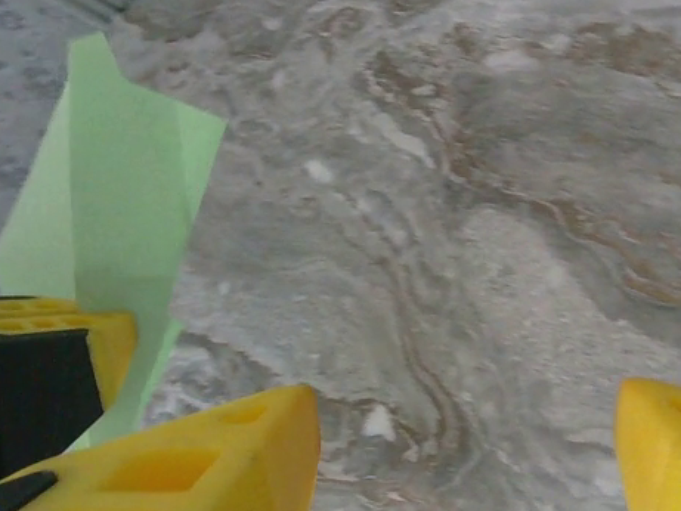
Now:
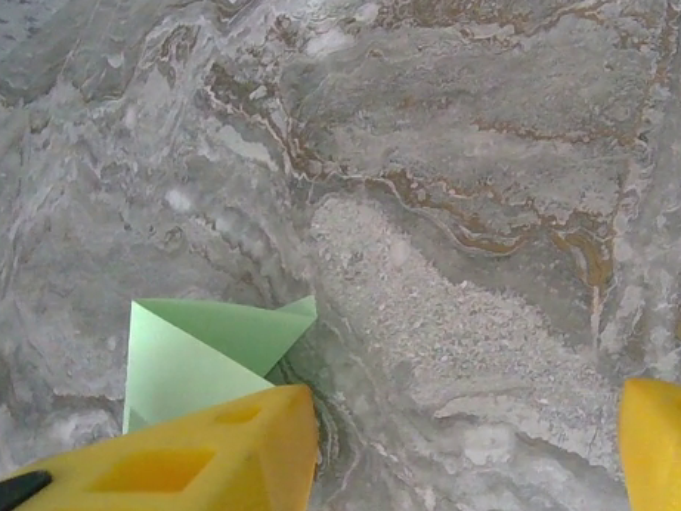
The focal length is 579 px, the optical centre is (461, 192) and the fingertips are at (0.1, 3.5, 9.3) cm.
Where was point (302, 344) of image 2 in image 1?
[433, 338]
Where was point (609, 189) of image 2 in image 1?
out of view
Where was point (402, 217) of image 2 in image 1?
[564, 244]
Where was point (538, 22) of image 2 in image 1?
out of view
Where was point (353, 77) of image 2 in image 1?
[532, 100]
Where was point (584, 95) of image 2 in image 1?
out of view
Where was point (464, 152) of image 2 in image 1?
[642, 199]
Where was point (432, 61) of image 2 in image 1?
[620, 105]
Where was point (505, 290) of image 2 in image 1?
[666, 338]
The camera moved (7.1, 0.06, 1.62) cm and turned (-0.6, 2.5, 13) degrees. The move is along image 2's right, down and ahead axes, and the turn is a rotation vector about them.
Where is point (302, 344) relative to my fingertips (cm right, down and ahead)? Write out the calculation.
Match in image 1: (433, 338)
Lens distortion: small
With the camera's turn undone = (433, 338) rotated by (0.6, -2.5, -13) degrees = (441, 337)
Parallax in x = 441 - 302 = 139 px
Pixels from centre = 441 - 461 = -20 px
Depth = (focal length × move right - pixels from centre × move ahead) / parallax = (579 × 7.1 - (-20) × 1.62) / 139 = (4110.9 - (-32.4)) / 139 = 4143.3 / 139 = 29.8 cm
Right of the camera = (x - centre x) × depth / focal length = (302 - 461) × 29.8 / 579 = -8.2 cm
Down from the camera = (y - centre y) × depth / focal length = (344 - 192) × 29.8 / 579 = 7.8 cm
Offset = (right, down, depth) - fingertips = (-8.2, 7.8, 29.8) - (0.1, 3.5, 9.3) = (-8.3, 4.3, 20.5) cm
Between the fingers? no
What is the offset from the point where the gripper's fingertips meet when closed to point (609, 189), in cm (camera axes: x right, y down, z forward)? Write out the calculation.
Match in image 1: out of view, so can't triangulate
Depth ≈ 22.1 cm
Right of the camera = (x - centre x) × depth / focal length = (609 - 461) × 22.1 / 579 = 5.6 cm
Down from the camera = (y - centre y) × depth / focal length = (189 - 192) × 22.1 / 579 = -0.1 cm
Offset = (right, down, depth) - fingertips = (5.6, -0.1, 22.1) - (0.1, 3.5, 9.3) = (5.5, -3.6, 12.8) cm
Between the fingers? no
